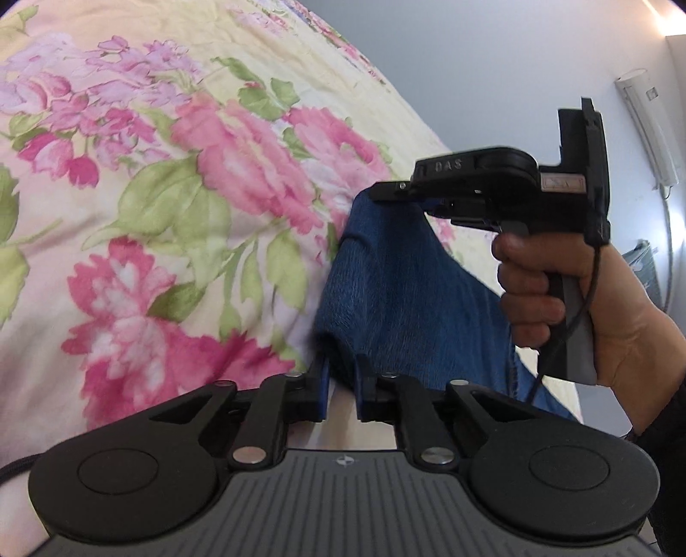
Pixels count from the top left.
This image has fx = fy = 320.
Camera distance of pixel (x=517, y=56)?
roughly 1158 mm
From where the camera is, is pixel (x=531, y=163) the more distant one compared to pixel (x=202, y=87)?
no
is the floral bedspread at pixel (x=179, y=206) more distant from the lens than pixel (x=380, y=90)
no
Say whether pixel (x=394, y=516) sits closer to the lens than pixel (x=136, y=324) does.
yes
